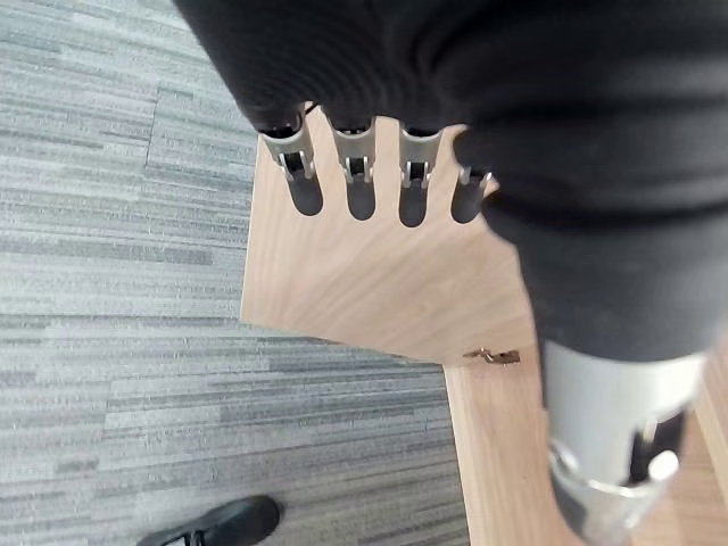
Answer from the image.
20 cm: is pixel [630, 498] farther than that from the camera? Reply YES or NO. NO.
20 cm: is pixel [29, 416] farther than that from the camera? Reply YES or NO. YES.
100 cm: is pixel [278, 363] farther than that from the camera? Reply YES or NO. NO.
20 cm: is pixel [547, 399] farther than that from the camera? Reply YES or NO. NO.
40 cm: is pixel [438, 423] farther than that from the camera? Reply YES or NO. YES.
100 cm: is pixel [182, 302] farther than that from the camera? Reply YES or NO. NO.
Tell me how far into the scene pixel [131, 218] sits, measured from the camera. About 56.5 cm.
